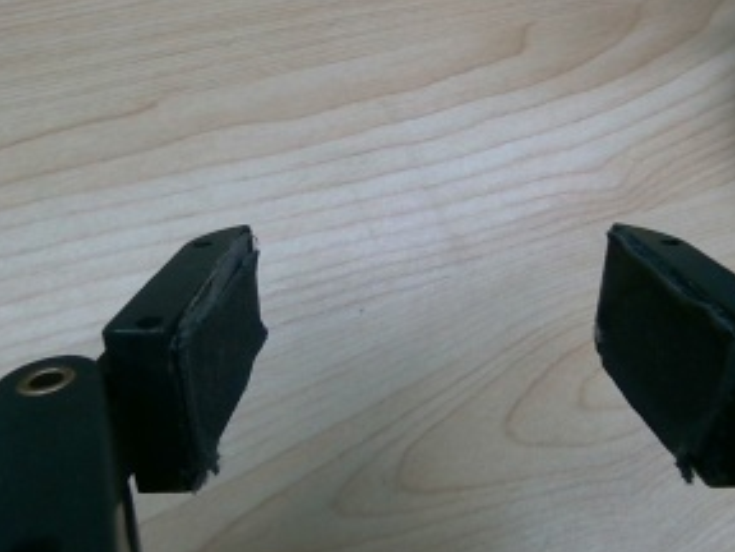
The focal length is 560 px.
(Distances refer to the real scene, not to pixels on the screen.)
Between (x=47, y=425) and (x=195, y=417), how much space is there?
0.018m

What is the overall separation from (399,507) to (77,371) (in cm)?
8.1

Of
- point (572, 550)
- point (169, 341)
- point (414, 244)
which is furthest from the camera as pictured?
point (414, 244)

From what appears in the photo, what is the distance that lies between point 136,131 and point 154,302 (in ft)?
0.360

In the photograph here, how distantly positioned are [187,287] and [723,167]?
17.7cm

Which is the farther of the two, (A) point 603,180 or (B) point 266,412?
(A) point 603,180

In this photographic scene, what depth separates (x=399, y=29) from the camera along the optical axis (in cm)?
19.7

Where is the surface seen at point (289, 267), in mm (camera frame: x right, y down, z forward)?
(-21, -2, 152)

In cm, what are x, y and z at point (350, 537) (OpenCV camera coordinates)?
(-0.4, 5.8, 12.3)

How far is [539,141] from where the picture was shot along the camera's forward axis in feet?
0.583

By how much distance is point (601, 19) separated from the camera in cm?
20.7

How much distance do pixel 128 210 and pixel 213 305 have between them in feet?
0.290

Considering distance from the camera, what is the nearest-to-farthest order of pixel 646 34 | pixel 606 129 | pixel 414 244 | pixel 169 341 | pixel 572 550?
pixel 169 341
pixel 572 550
pixel 414 244
pixel 606 129
pixel 646 34

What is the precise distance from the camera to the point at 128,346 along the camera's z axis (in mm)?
72

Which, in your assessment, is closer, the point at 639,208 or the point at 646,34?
the point at 639,208

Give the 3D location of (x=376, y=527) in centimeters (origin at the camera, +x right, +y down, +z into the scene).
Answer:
(0.2, 5.7, 12.4)

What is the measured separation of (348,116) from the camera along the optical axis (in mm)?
177

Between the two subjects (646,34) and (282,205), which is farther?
(646,34)

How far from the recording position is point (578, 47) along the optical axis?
0.653 feet

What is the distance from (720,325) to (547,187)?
4.10 inches

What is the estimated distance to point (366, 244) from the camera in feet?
0.514

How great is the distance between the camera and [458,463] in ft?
0.430

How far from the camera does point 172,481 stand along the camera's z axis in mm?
78
